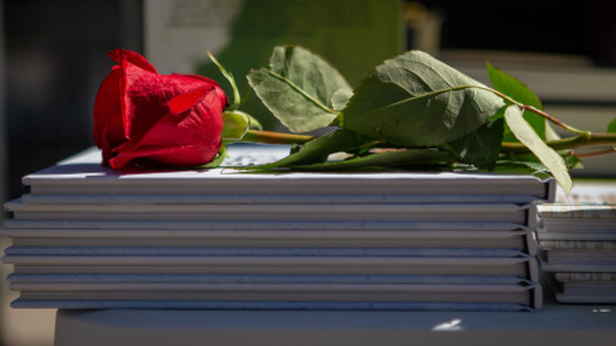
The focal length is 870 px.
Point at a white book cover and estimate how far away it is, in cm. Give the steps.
Position in the image: (279, 183)
Edge pixels: (24, 179), (554, 187)
Size in pixels = √((554 - 24)² + (187 - 179)²) = 530 px
Actual size ≈ 23.6 cm
Depth = focal length × actual size / size in pixels = 870 × 23.6 / 530 = 38.7 cm
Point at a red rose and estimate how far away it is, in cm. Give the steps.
Position in the image: (157, 116)
Edge pixels: (95, 105), (221, 129)
Size in pixels = √((221 - 95)² + (129 - 105)²) = 128 px
Actual size ≈ 6.0 cm
Depth = focal length × actual size / size in pixels = 870 × 6.0 / 128 = 40.8 cm
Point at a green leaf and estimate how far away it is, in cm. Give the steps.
Position in the image: (419, 102)
Edge pixels: (347, 105), (502, 100)
Size in pixels = √((502 - 347)² + (105 - 100)²) = 155 px
Actual size ≈ 7.1 cm
Depth = focal length × actual size / size in pixels = 870 × 7.1 / 155 = 39.9 cm
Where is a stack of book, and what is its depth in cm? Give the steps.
Position in the image: (581, 245)
Edge pixels: (579, 302), (581, 184)
Size in pixels = √((581 - 579)² + (302 - 184)²) = 118 px
Actual size ≈ 5.5 cm
Depth = focal length × actual size / size in pixels = 870 × 5.5 / 118 = 40.6 cm
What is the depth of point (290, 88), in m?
0.442
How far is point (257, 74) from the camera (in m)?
0.436
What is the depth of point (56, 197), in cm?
38.9
